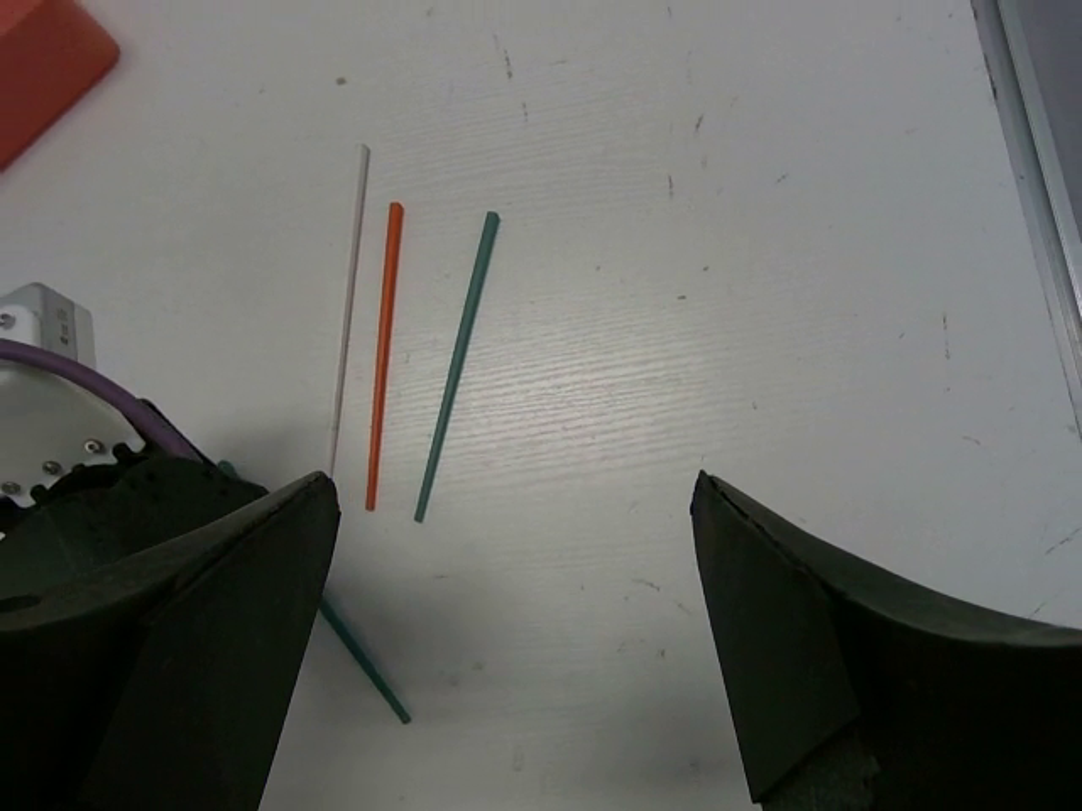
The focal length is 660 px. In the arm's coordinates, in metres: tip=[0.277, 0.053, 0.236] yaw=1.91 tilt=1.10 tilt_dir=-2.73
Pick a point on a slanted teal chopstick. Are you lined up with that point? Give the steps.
Slanted teal chopstick: pixel (482, 262)
Where the gripper would land, going straight down: (591, 526)
Offset right in the image ~ -0.062 m
Offset up in the image ~ 0.155 m
Image right, in the arm's axes = (cos(yaw), sin(yaw)) = (cos(1.91), sin(1.91)) = (-0.333, 0.943)
Image up, in the arm's axes = (-sin(yaw), cos(yaw)) = (-0.943, -0.333)
Move = offset right * image right + offset up * image up = -0.062 * (-0.333, 0.943) + 0.155 * (-0.943, -0.333) = (-0.126, -0.110) m
Target = tip + move = (0.277, 0.053) + (-0.126, -0.110) = (0.151, -0.057) m
Distance to move = sqrt((-0.126)**2 + (-0.110)**2) = 0.167 m
Lined up (within 0.02 m)? 0.167 >= 0.02, so no
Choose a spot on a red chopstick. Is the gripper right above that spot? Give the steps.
Red chopstick: pixel (396, 215)
Where the gripper would land, going straight down: (591, 526)
Offset right in the image ~ -0.118 m
Offset up in the image ~ 0.190 m
Image right, in the arm's axes = (cos(yaw), sin(yaw)) = (cos(1.91), sin(1.91)) = (-0.333, 0.943)
Image up, in the arm's axes = (-sin(yaw), cos(yaw)) = (-0.943, -0.333)
Move = offset right * image right + offset up * image up = -0.118 * (-0.333, 0.943) + 0.190 * (-0.943, -0.333) = (-0.140, -0.175) m
Target = tip + move = (0.277, 0.053) + (-0.140, -0.175) = (0.137, -0.122) m
Distance to move = sqrt((-0.140)**2 + (-0.175)**2) = 0.224 m
Lined up (within 0.02 m)? 0.224 >= 0.02, so no
